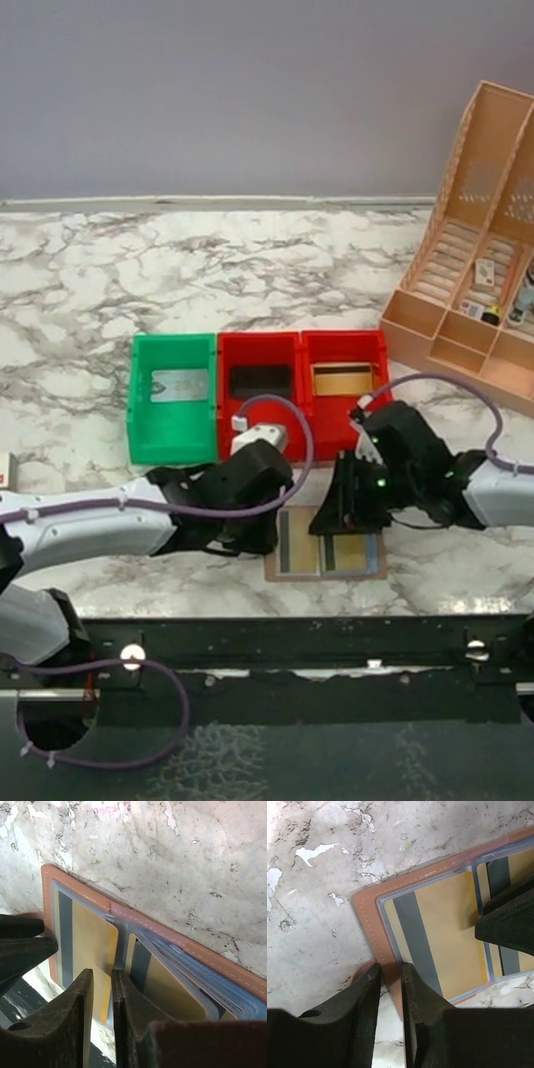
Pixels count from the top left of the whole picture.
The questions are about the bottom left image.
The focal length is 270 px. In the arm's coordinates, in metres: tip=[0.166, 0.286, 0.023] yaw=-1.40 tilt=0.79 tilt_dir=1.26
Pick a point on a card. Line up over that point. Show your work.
Card: pixel (93, 943)
Spot straight below the gripper: (112, 968)
Offset right in the image ≈ -0.014 m
Offset up in the image ≈ 0.011 m
Image right, in the arm's axes = (cos(yaw), sin(yaw)) = (cos(-1.40), sin(-1.40)) = (0.170, -0.985)
Image up, in the arm's axes = (-sin(yaw), cos(yaw)) = (0.985, 0.170)
Move = offset right × image right + offset up × image up = -0.014 × (0.170, -0.985) + 0.011 × (0.985, 0.170) = (0.008, 0.016) m
Target = tip + move = (0.166, 0.286) + (0.008, 0.016) = (0.174, 0.302) m
Distance to move = √(0.008² + 0.016²) = 0.018 m
Lined up already (within 0.02 m)? 0.018 < 0.02, so yes
